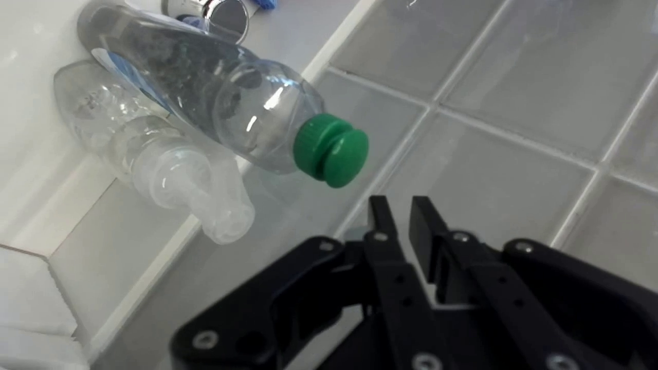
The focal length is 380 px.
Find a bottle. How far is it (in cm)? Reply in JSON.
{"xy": [154, 160], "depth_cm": 21.4}
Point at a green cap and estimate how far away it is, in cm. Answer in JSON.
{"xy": [330, 148], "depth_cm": 16.3}
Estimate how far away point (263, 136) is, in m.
0.174
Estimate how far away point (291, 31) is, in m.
0.323
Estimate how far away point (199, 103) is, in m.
0.186
